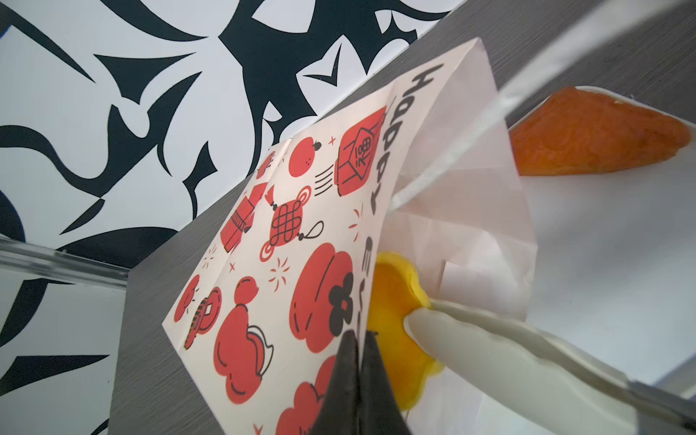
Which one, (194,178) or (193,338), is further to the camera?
(194,178)

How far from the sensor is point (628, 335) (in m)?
0.176

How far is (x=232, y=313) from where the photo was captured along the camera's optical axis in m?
0.163

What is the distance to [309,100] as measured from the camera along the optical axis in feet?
1.529

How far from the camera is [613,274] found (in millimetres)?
195

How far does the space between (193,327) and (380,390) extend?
0.589 feet

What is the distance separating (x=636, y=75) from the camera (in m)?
0.261

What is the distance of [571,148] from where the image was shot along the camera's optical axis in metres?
0.220

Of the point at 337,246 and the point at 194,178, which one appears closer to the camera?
the point at 337,246

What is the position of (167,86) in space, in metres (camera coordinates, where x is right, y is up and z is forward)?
(-0.286, 0.172, 0.364)

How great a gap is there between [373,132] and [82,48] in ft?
1.366

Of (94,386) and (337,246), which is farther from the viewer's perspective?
(94,386)

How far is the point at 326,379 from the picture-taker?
0.317ft

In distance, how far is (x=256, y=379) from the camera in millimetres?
122

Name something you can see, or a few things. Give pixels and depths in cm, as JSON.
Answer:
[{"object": "white tray", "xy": [603, 264], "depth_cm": 20.1}]

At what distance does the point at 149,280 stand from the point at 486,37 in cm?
71.0

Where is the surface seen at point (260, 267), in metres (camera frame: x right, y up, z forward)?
(-0.066, -0.039, 0.167)

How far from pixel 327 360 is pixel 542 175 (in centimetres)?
27.4
